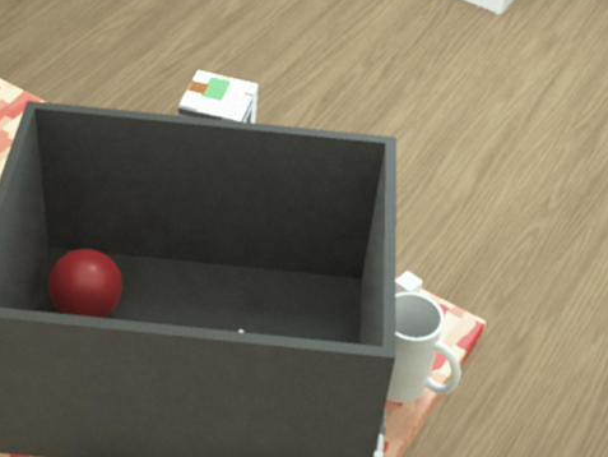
### Which is at less depth: point (306, 295) or point (519, 215)?
point (306, 295)

### How far is the mug @ (418, 351) from point (255, 175) (metres)?
~0.26 meters

### Point (255, 175) — depth (metres)?
~1.31 meters

### From where this photo was taken, how far away is point (8, 434) (metres)?
~1.19 meters

### Range to the mug @ (418, 351) (metres)?
~1.24 meters

### Please tell me whether point (334, 280) or point (5, 406) is farther from the camera.
point (334, 280)

### How far does point (103, 412) lie from the point of view of this shot (metres)?
~1.16 meters

